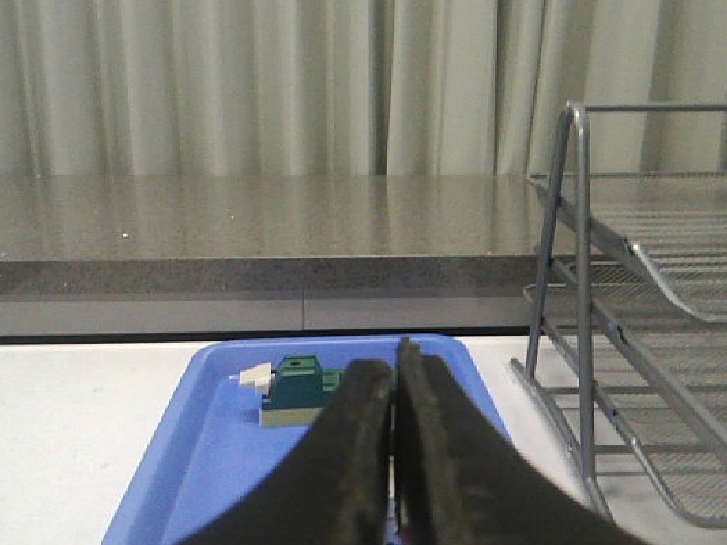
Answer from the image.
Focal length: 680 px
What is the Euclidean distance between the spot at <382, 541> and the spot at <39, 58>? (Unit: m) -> The distance separating the spot at <382, 541> and the spot at <39, 58> is roughly 1.374 meters.
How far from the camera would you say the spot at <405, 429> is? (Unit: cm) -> Along the camera's viewing axis, the spot at <405, 429> is 10.6 centimeters out.
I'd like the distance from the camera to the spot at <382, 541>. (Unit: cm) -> The estimated depth of the spot at <382, 541> from the camera is 8.9 centimeters.
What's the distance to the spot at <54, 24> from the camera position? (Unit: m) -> From the viewpoint of this photo, the spot at <54, 24> is 1.235 meters away.
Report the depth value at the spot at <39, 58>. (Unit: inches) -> In this image, the depth of the spot at <39, 58> is roughly 49.5 inches.
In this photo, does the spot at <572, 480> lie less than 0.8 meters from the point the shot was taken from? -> yes
